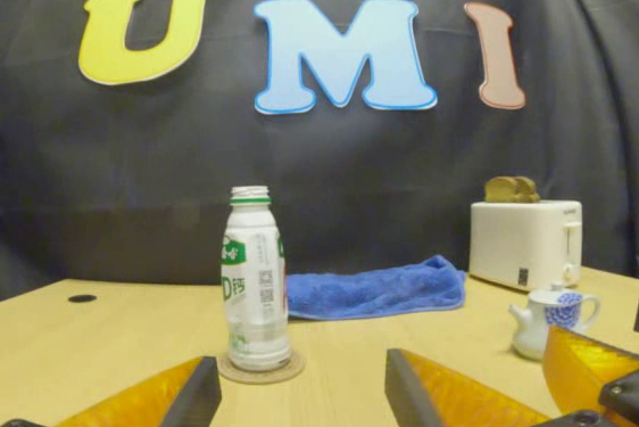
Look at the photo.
With a depth crop keeping only points farther than some threshold, which of the white toaster or the bottle located at (252, 256) could be kept while the other is removed?
the white toaster
If the robot was trying to centre the white toaster, did its aim overshoot to the left?
yes
If a tape measure were stretched from the bottle located at (252, 256) to the white toaster, which way would it unroll in the image, left or right?
right
